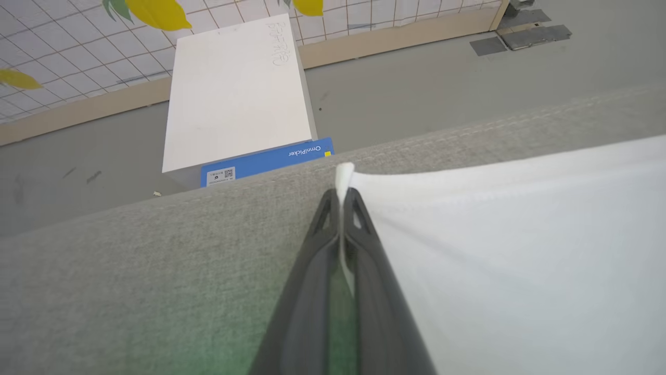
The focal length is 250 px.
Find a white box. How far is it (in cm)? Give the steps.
Location: (239, 102)
Edges: (168, 117), (306, 84)
Size in the image = √((306 − 168)² + (117 − 84)²) = 142 px
Physical size ≈ 22.7 cm
Distance = focal length × physical size / size in the image = 250 × 22.7 / 142 = 40.0 cm
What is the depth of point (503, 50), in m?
0.570
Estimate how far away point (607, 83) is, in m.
0.510
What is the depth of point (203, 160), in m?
0.364
